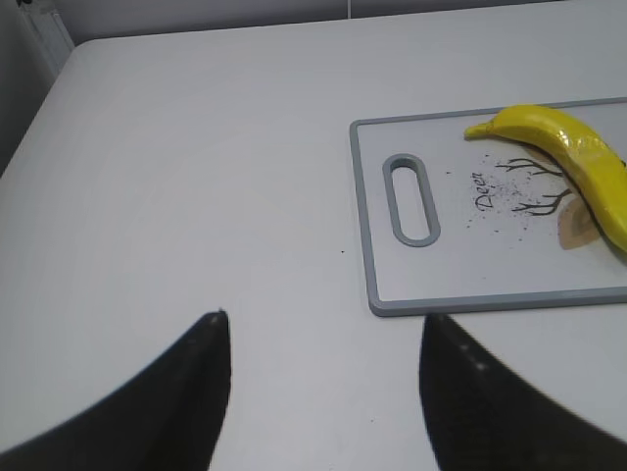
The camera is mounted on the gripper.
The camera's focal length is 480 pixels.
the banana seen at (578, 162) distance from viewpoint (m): 0.416
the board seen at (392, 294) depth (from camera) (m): 0.378
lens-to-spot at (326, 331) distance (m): 0.370
